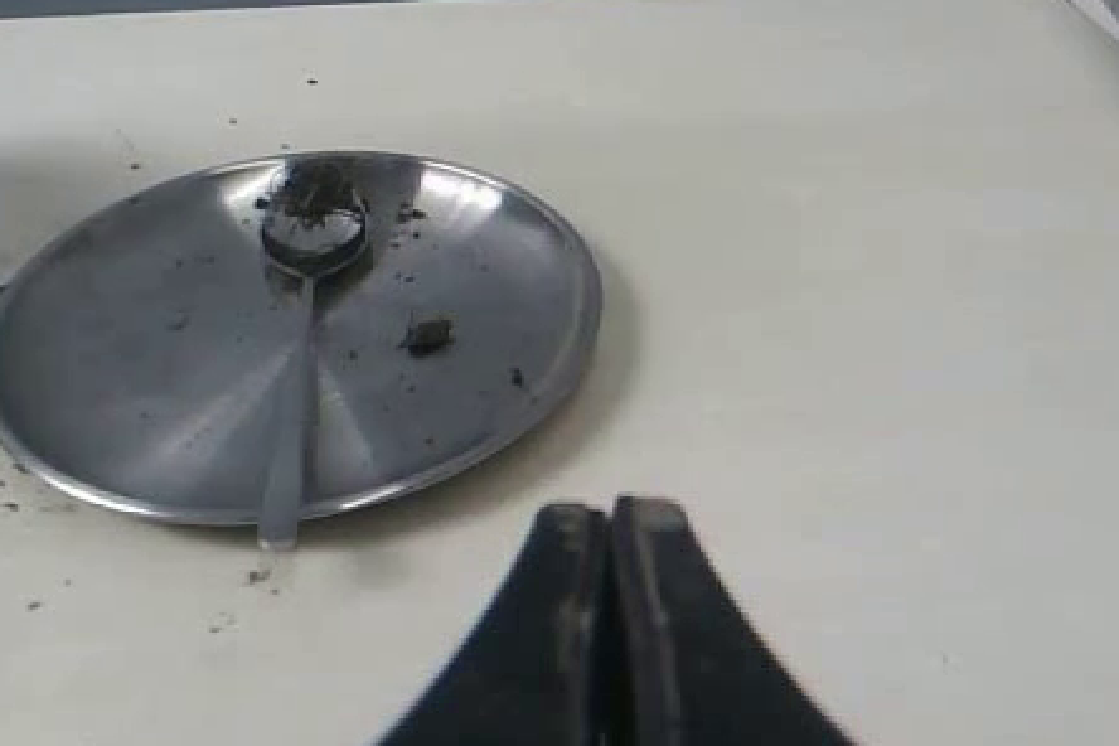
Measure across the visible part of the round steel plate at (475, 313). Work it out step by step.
Actual size ≈ 19.9 cm
Opposite edges: (1, 443), (574, 232)
Apparent size = sqrt((574 - 1)^2 + (443 - 232)^2) = 611 px
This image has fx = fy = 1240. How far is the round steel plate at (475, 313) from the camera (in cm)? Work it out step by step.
Depth = focal length * actual size / apparent size = 1240 * 19.9 / 611 = 40.4 cm
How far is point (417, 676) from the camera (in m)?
0.324
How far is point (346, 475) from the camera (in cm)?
37.3
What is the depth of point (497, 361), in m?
0.418
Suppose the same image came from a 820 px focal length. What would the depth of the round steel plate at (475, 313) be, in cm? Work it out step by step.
Depth = focal length * actual size / apparent size = 820 * 19.9 / 611 = 26.7 cm
